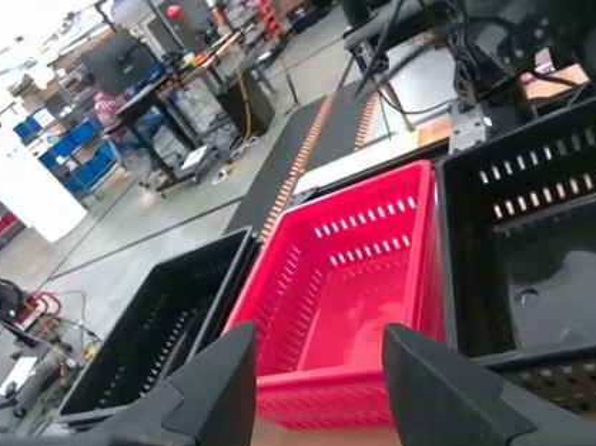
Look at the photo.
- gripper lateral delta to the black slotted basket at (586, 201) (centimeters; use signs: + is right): 16
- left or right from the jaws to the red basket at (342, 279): right
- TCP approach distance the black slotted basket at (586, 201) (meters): 0.16
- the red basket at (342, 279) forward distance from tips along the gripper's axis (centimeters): 21
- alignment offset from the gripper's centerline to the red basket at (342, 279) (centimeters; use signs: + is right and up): (3, -7)
